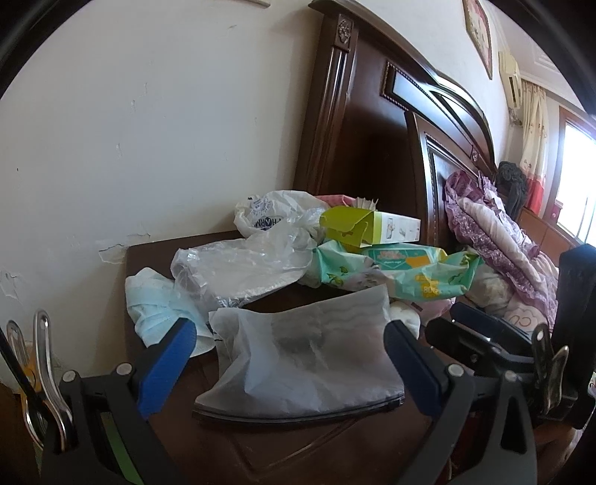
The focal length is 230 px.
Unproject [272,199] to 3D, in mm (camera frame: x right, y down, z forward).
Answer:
(-28, -77, 322)

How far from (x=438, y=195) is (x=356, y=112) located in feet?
0.794

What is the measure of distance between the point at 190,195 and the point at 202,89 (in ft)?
0.643

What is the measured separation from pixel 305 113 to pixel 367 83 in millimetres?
146

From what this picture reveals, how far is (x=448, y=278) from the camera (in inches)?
7.64

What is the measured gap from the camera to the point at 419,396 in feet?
0.210

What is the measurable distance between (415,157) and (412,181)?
5.1cm

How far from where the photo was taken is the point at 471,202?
437 millimetres

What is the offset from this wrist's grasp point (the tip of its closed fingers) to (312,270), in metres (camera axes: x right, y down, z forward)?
(0.023, -0.015, 0.118)

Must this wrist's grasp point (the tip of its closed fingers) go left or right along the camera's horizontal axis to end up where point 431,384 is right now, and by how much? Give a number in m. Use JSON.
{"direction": "right", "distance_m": 0.049}

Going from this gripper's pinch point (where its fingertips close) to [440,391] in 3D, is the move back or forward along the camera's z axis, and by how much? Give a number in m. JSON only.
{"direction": "back", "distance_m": 0.077}

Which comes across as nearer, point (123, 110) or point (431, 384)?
point (431, 384)

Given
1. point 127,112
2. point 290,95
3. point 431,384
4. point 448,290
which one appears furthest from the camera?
point 290,95

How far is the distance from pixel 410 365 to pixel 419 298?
0.457 feet

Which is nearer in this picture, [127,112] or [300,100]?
[127,112]

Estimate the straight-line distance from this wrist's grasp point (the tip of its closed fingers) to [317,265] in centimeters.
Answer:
12.2

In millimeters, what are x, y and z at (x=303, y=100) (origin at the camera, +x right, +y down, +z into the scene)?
(23, -297, 377)

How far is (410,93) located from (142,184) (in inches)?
24.20

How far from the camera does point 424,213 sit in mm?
378

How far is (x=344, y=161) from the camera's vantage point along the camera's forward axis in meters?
0.419

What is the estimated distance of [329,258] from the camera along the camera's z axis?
0.796ft

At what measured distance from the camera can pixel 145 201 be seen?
1.136ft

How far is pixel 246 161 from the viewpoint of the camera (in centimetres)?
39.9

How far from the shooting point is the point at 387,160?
42.3 cm

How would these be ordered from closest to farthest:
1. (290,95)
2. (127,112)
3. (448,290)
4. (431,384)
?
1. (431,384)
2. (448,290)
3. (127,112)
4. (290,95)

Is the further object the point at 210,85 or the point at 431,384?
the point at 210,85

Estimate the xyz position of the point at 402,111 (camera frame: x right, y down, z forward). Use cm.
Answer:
(25.8, -32.9, 41.3)
